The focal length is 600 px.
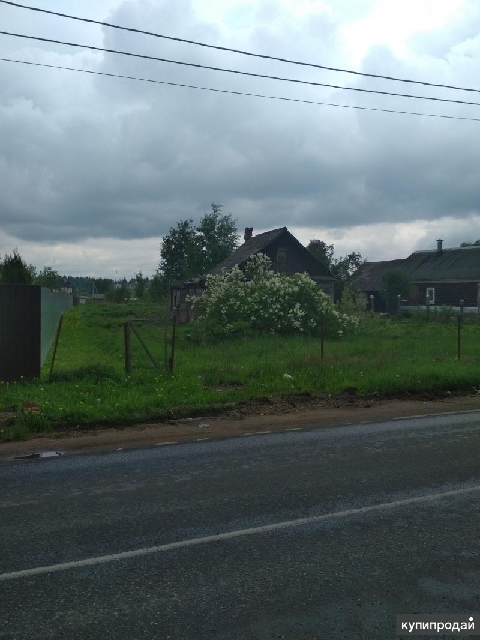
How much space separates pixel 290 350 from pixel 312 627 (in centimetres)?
1400

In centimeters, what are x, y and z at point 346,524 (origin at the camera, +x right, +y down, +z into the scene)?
(91, 175, 512)

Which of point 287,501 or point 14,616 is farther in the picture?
point 287,501

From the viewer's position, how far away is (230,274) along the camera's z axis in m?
28.6

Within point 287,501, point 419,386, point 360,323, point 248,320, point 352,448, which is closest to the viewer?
point 287,501

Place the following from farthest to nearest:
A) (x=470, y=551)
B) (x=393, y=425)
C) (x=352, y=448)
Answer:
(x=393, y=425)
(x=352, y=448)
(x=470, y=551)

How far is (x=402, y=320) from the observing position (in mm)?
38344

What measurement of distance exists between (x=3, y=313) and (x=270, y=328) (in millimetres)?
12344

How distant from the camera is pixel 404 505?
18.4 feet

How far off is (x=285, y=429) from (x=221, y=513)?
4081 millimetres

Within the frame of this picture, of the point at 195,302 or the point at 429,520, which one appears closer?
the point at 429,520

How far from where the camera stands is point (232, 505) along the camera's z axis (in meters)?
5.64

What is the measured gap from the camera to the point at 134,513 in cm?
547

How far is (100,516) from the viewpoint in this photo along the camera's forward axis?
213 inches

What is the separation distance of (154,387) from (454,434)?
576 centimetres

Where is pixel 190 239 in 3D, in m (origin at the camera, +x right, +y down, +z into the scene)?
(-6.38, -10.40, 77.00)

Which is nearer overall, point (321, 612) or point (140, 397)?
point (321, 612)

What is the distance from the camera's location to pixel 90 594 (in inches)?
156

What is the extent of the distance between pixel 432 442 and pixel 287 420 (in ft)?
8.70

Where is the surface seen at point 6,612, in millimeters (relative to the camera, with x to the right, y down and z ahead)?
(-1462, 1831, 3746)

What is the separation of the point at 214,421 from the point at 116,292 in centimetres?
6853

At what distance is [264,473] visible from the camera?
22.0ft

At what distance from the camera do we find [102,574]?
4230 mm
